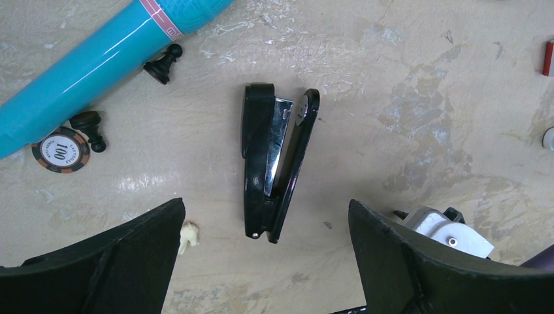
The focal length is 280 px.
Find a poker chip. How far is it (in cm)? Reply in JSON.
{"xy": [62, 150], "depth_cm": 23.0}
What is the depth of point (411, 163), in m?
0.329
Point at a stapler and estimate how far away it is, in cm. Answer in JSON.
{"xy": [268, 114], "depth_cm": 23.7}
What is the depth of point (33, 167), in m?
0.231
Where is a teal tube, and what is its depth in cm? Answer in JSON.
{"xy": [131, 38], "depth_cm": 19.0}
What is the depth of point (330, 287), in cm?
36.2
